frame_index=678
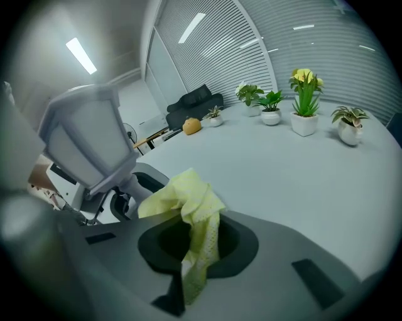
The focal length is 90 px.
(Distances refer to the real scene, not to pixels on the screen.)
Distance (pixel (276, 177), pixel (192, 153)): 23.1cm
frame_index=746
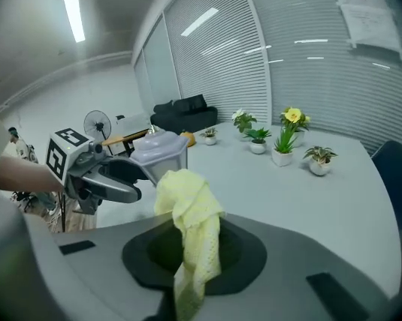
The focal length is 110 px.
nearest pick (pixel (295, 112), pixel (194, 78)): Pixel (295, 112)
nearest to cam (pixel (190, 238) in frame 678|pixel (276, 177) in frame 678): Pixel (190, 238) in frame 678
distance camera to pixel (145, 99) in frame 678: 274.9cm
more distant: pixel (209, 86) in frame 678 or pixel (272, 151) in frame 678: Pixel (209, 86) in frame 678
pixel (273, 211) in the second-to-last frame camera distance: 8.8cm
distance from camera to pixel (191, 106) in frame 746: 108.3cm
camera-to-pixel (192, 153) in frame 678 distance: 29.7cm
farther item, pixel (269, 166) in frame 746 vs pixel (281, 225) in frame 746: Pixel (269, 166) in frame 746
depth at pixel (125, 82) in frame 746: 252.5cm
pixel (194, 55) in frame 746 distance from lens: 92.2cm
